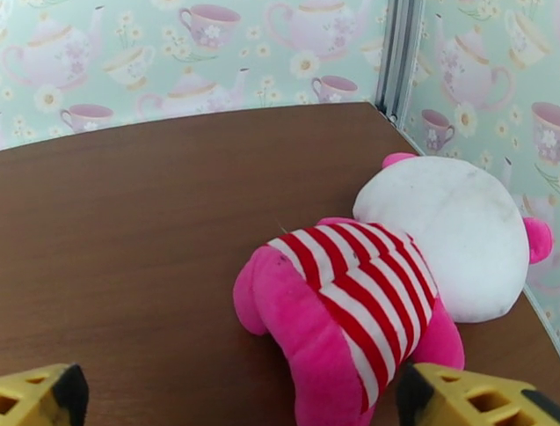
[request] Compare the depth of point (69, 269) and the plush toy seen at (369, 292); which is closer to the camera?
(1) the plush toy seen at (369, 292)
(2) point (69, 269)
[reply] (1) the plush toy seen at (369, 292)
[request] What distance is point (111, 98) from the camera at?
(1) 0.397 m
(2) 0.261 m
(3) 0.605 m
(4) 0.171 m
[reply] (1) 0.397 m
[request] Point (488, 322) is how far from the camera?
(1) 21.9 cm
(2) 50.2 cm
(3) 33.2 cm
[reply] (1) 21.9 cm
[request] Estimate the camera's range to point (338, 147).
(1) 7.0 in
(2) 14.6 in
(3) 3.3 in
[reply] (2) 14.6 in
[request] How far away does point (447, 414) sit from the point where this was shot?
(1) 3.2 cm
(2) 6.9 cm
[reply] (2) 6.9 cm
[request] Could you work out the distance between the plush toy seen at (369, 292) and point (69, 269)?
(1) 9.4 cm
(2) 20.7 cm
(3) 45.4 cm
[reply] (2) 20.7 cm
